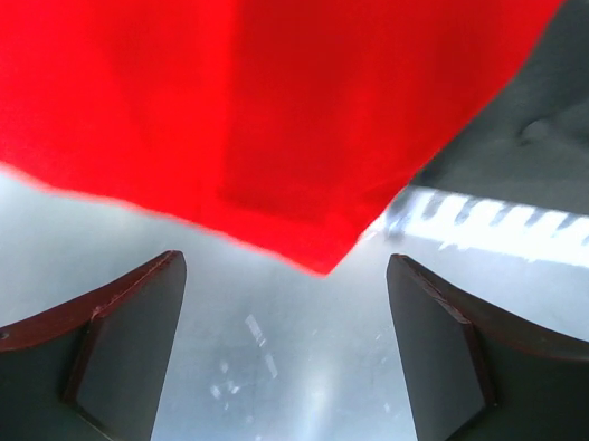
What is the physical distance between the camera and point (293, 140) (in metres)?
0.121

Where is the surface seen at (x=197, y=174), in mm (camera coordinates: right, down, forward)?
(-30, -14, 133)

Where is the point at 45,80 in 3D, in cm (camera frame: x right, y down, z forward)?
(-6.5, -3.7, 11.3)

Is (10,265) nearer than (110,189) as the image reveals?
No

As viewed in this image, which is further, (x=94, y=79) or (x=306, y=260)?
(x=306, y=260)

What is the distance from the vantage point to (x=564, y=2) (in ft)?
0.306

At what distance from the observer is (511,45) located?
99 millimetres

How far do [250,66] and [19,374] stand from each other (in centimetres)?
8.0

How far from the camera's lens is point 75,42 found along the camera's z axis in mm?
105

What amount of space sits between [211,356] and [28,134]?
152 millimetres

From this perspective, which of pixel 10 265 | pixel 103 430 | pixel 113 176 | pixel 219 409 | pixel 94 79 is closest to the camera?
pixel 103 430

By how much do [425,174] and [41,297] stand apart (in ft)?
0.602

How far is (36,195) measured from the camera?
154 mm

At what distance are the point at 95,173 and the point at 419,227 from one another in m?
0.107

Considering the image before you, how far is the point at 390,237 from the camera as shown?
15.4 cm

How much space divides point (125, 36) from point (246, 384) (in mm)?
212

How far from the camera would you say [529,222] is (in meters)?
0.143

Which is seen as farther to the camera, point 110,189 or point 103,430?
point 110,189

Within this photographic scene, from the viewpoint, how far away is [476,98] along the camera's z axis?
109 millimetres

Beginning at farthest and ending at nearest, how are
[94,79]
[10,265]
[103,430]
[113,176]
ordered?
[10,265] → [113,176] → [94,79] → [103,430]

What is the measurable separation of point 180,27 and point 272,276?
0.342 feet

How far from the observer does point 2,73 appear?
0.112 m

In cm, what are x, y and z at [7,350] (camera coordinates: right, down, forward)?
(-4.1, 1.9, 6.3)
